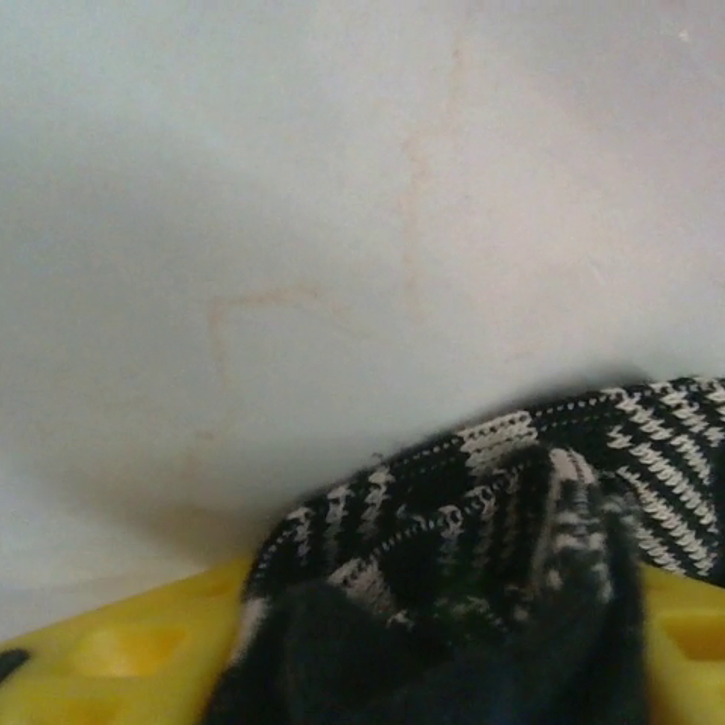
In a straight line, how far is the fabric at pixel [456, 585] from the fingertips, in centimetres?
Distance is 1.0 centimetres.

